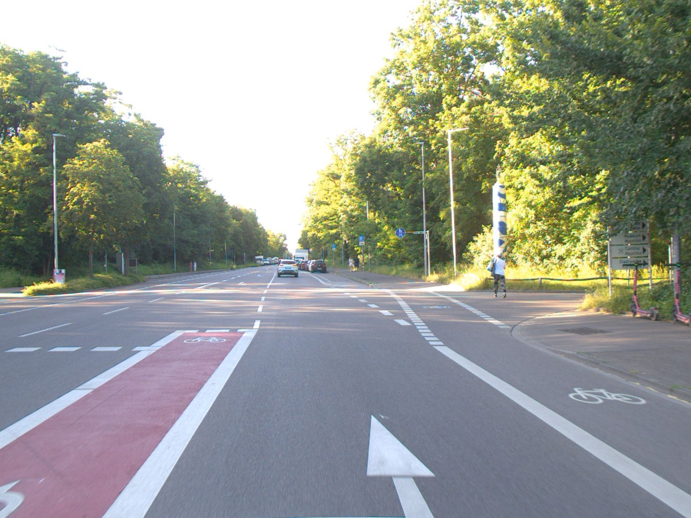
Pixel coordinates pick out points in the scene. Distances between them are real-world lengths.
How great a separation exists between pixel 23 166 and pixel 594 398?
51806mm

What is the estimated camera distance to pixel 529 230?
117 ft

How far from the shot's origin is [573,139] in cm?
1559

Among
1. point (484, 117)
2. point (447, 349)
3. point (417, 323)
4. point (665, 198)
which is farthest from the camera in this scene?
point (484, 117)

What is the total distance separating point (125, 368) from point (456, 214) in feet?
117

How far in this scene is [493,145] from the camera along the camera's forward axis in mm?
45411

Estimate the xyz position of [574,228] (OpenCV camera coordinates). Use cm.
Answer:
(1108, -142, 3463)

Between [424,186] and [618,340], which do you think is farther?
[424,186]

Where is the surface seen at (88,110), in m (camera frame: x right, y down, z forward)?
(-21.64, -11.91, 58.87)

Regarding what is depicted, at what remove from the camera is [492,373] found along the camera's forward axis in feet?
31.4

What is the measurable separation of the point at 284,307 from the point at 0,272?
32.6 meters

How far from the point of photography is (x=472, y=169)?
44580 mm

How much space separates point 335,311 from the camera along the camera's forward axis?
64.9 feet

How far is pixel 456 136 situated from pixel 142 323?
32005 millimetres

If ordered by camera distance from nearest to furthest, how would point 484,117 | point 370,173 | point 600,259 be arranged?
point 600,259, point 484,117, point 370,173

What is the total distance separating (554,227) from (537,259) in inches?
121

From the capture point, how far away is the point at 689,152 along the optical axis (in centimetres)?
1480

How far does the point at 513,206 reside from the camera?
4159 centimetres

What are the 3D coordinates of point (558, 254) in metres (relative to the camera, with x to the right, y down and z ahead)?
(10.65, -0.21, 35.68)

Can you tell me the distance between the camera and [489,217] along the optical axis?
43.8m

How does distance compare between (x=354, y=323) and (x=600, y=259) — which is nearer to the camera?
(x=354, y=323)

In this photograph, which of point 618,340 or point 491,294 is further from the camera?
point 491,294

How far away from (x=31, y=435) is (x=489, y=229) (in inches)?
1597
